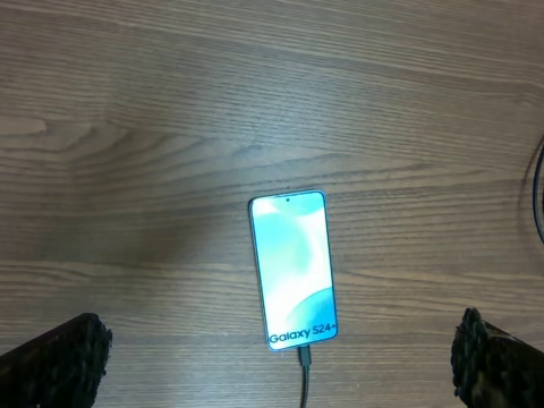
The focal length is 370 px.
**Camera distance of the spot at pixel 11,204?
A: 8cm
B: 68cm
C: 16cm
D: 33cm**
D: 33cm

**Find the depth of the spot at pixel 231,128.
A: 23cm
B: 84cm
C: 35cm
D: 54cm**
C: 35cm

**The spot at pixel 59,296 is how far from the camera?
A: 67cm
B: 34cm**
B: 34cm

**Which has more distance from the camera: the spot at pixel 445,226 or the spot at pixel 160,53?
A: the spot at pixel 445,226
B: the spot at pixel 160,53**
A: the spot at pixel 445,226

**What depth would a depth sensor at the camera report for the spot at pixel 434,120?
A: 26cm
B: 57cm
C: 39cm**
C: 39cm

**Compute the depth of the spot at pixel 452,45 in camera coordinates.
A: 38cm
B: 82cm**
A: 38cm

